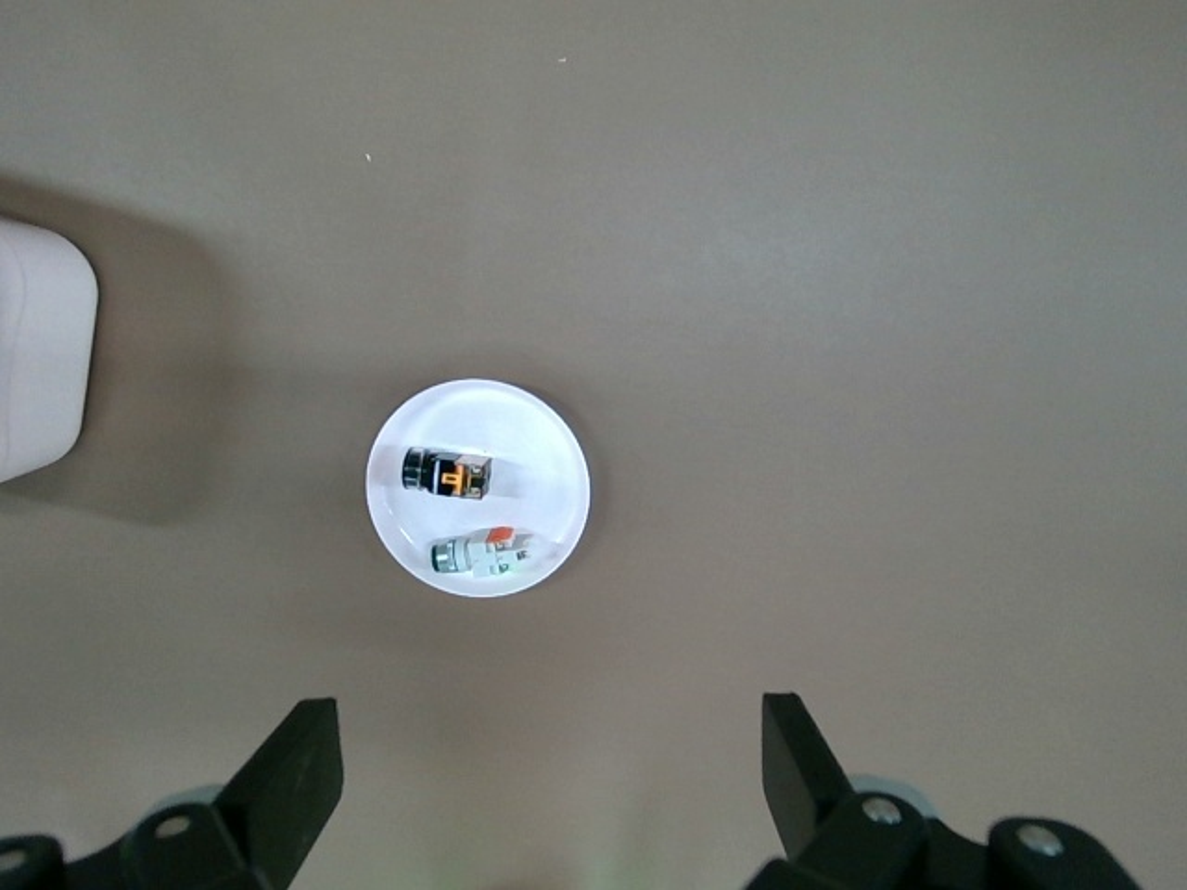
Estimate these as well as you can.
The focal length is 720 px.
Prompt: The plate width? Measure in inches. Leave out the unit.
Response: 7.1

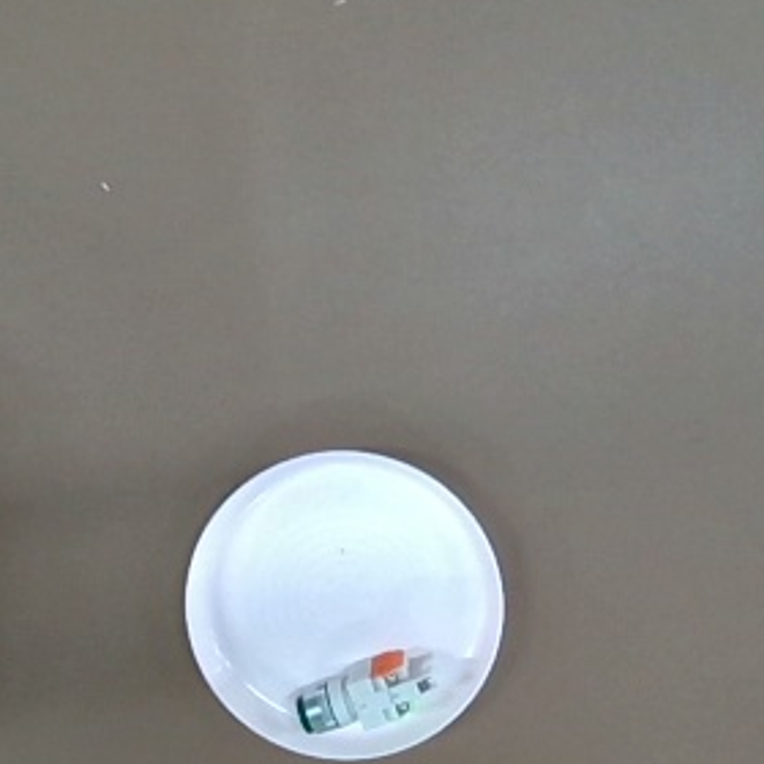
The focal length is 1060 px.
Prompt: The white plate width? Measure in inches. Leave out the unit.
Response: 7.1

